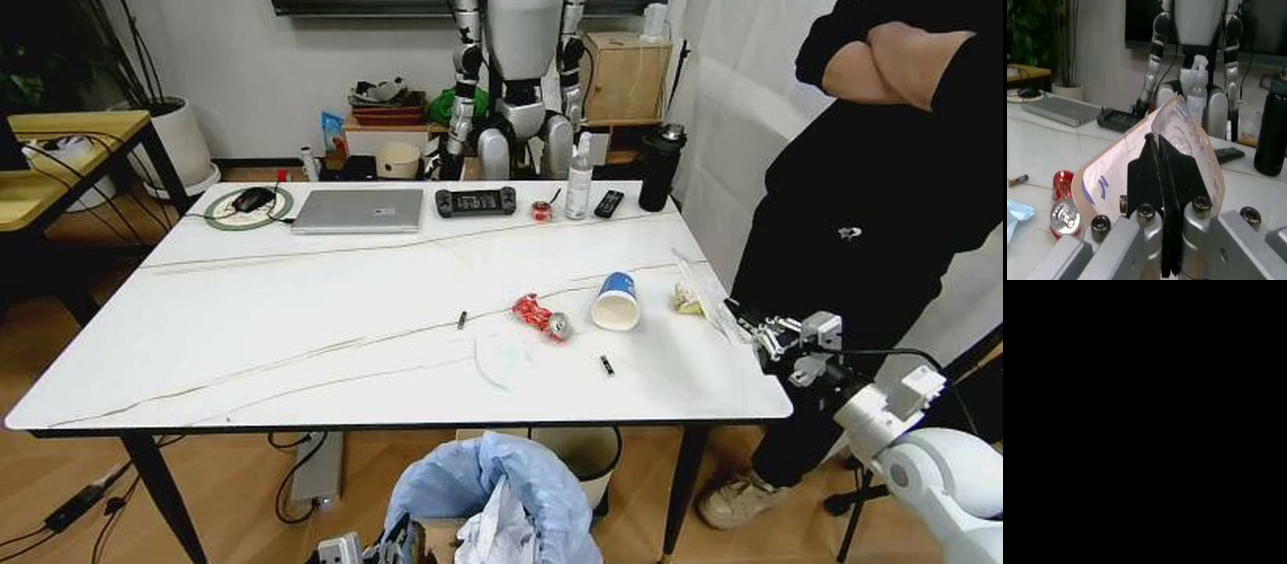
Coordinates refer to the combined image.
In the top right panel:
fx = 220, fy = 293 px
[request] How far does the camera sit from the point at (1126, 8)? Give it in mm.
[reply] I'd estimate 2516 millimeters.
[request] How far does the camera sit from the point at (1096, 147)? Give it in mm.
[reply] I'd estimate 677 millimeters.
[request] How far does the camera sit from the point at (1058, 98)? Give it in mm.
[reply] I'd estimate 1046 millimeters.
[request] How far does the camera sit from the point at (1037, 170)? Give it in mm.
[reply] I'd estimate 541 millimeters.
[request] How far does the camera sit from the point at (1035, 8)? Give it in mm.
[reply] I'd estimate 2537 millimeters.
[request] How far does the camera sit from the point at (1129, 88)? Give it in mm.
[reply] I'd estimate 2849 millimeters.
